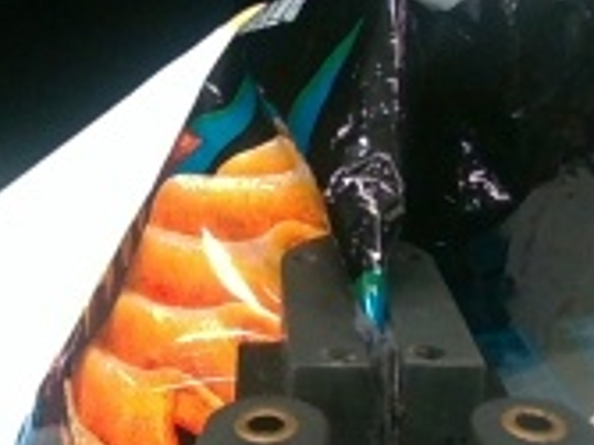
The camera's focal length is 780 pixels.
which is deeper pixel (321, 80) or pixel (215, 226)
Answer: pixel (215, 226)
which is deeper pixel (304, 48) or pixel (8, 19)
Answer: pixel (8, 19)
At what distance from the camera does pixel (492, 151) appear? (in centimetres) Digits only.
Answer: 9.6
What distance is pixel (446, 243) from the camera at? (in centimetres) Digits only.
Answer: 10.4
